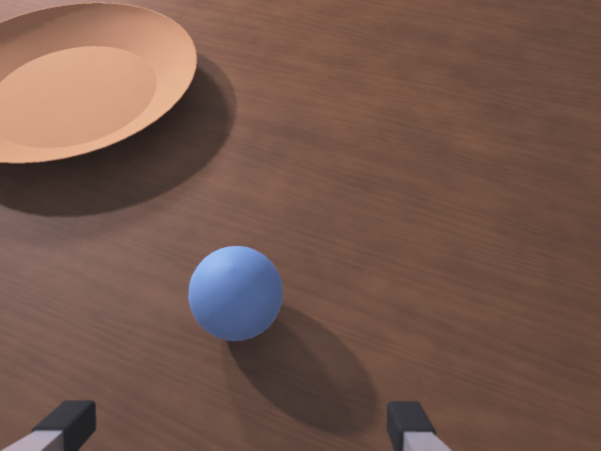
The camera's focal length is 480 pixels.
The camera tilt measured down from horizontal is 52 deg.
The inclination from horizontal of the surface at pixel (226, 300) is 37 deg.
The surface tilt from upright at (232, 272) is 83 deg.
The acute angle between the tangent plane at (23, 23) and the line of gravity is 53 deg.
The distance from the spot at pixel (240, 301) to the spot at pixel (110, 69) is 383 millimetres.
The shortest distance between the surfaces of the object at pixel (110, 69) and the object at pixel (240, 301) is 165 millimetres.
